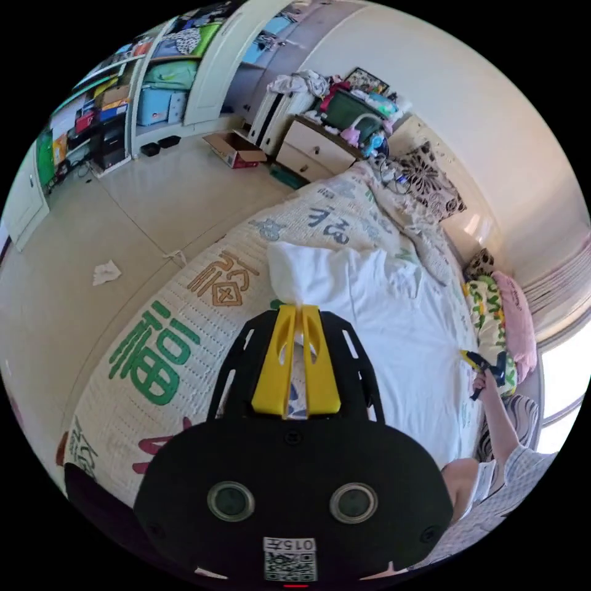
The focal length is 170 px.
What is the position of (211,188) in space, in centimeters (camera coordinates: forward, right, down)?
(90.1, -57.1, -73.5)

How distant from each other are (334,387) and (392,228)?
0.715m

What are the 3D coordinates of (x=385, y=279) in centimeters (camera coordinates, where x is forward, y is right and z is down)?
(39.5, 21.6, -5.1)

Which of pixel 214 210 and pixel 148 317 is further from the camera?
pixel 214 210

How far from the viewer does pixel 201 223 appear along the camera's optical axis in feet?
2.569

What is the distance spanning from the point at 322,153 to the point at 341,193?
81.3cm

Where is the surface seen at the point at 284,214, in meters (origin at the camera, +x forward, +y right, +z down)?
(0.347, -0.030, -0.186)

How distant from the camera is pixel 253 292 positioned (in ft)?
0.773

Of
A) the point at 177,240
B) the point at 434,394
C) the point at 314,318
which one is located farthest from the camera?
the point at 177,240

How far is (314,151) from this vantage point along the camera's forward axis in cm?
96.6

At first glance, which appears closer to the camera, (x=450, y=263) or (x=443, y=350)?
(x=443, y=350)

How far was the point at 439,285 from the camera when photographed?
0.630 meters

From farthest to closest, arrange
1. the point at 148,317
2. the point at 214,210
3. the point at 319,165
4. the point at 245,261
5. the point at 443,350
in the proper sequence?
the point at 319,165 → the point at 214,210 → the point at 443,350 → the point at 245,261 → the point at 148,317

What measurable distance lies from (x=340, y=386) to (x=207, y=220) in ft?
3.352

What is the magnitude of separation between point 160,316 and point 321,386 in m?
0.209

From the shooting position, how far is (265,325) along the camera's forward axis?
0.099 m

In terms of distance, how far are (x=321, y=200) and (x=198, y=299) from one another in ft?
1.335

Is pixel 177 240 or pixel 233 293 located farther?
pixel 177 240

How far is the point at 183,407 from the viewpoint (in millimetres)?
139

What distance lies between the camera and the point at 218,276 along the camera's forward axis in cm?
22.6

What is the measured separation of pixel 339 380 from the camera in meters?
0.069

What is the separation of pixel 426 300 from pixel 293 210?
1.647 feet

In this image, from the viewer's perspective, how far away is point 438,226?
935 millimetres
